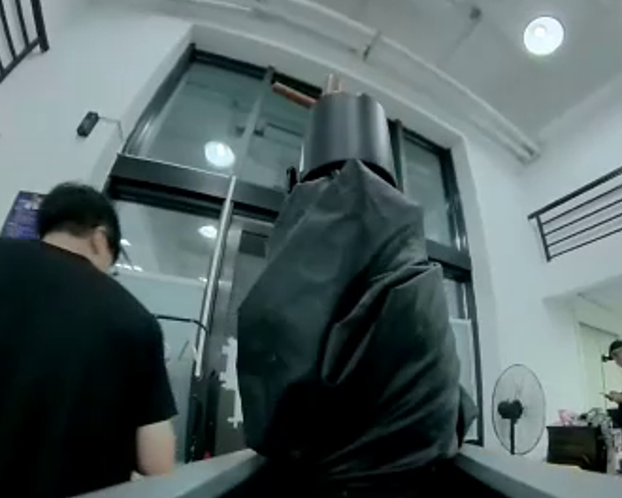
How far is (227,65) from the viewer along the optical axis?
2923mm

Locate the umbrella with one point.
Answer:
(347,340)

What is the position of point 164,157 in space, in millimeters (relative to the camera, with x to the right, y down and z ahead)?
(-1176, -765, 2250)

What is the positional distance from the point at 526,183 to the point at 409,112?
2165 millimetres

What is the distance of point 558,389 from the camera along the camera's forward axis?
2.388 m

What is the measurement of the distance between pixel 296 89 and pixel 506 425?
388.8 cm

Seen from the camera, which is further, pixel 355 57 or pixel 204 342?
pixel 355 57

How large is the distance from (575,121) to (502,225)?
225.4 centimetres

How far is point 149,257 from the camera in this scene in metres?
1.862

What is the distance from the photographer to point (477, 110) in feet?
10.799

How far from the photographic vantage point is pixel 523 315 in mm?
2553

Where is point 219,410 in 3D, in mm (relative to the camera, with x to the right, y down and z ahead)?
(-582, 947, 1523)

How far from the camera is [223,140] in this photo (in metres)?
2.507

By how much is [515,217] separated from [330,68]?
2.869m

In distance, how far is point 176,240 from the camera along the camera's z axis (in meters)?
1.976

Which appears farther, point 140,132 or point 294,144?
point 294,144

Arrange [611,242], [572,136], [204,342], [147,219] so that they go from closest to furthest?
[204,342], [147,219], [611,242], [572,136]

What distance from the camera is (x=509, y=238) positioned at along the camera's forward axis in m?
2.981
